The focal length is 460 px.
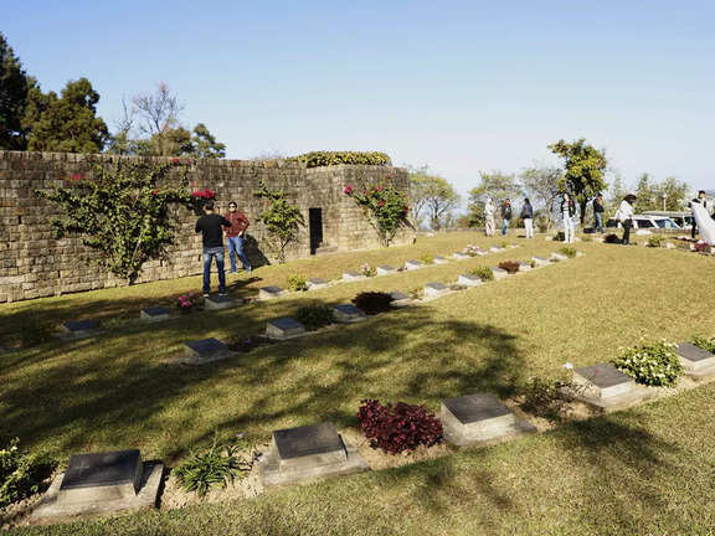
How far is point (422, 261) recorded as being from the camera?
15936mm

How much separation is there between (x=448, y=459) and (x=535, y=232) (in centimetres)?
2612

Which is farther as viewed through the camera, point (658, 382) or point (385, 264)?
point (385, 264)

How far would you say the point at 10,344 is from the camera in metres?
8.09

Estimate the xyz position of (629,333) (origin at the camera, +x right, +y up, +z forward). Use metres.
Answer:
(4.51, -1.08, 7.72)

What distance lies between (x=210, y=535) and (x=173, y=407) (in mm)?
2387

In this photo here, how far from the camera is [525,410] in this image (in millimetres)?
5195

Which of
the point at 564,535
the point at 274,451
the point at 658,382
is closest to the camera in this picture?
the point at 564,535

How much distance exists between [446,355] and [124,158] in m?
11.7

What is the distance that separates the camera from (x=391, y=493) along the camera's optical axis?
3.62 metres

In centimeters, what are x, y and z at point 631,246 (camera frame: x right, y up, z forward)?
(1112, 88, 1893)

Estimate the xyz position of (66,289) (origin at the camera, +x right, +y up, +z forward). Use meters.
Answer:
(-8.23, -0.61, 12.61)

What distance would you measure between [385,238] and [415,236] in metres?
2.53

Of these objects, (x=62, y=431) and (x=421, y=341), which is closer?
(x=62, y=431)

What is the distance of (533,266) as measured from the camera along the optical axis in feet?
48.4

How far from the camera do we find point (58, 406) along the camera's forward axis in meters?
5.28

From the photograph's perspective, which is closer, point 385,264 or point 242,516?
point 242,516

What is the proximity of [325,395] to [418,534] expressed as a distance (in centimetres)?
254

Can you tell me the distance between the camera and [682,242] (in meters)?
19.8

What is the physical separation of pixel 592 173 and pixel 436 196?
1505 inches

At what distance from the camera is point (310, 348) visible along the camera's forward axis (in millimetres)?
7284

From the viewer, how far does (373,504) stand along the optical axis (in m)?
3.49

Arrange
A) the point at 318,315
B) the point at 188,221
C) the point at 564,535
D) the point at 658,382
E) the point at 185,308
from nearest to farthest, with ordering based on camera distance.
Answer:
the point at 564,535 < the point at 658,382 < the point at 318,315 < the point at 185,308 < the point at 188,221
